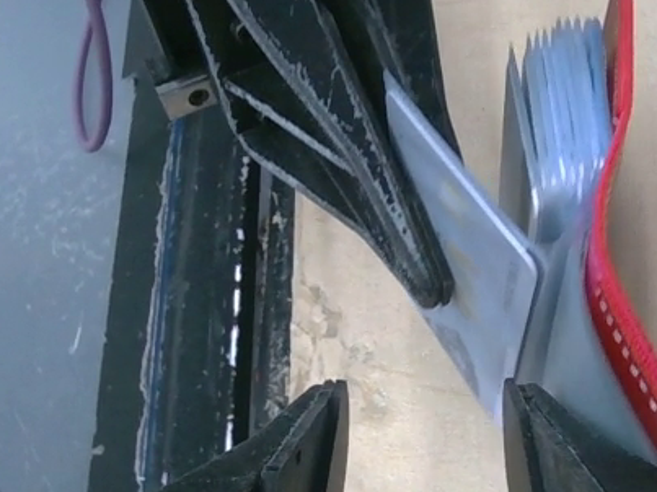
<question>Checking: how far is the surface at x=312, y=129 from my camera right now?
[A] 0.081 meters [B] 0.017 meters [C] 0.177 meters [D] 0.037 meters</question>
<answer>[C]</answer>
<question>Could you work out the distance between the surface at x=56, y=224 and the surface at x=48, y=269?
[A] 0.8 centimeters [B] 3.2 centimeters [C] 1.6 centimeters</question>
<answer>[B]</answer>
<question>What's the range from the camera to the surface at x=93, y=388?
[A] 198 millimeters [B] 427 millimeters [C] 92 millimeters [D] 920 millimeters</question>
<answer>[B]</answer>
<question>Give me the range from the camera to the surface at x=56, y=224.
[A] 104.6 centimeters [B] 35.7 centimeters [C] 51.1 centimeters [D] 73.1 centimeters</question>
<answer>[C]</answer>
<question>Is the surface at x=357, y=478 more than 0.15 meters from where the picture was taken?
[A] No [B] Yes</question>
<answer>[B]</answer>
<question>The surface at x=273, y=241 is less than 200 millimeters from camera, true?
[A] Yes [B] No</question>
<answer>[B]</answer>
